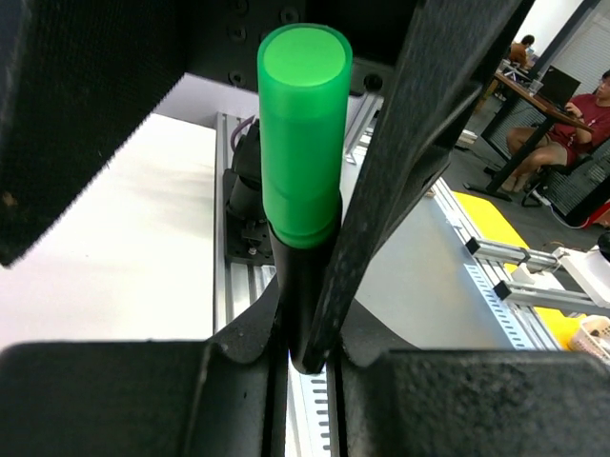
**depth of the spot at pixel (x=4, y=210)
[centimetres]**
6.9cm

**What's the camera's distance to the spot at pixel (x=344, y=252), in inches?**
2.7in

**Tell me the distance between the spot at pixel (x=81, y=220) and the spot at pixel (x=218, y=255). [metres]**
0.166m

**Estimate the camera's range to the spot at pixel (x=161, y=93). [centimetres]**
11.0cm

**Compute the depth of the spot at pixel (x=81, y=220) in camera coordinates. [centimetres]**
44.0cm

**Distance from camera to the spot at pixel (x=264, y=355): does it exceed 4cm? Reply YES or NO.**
YES

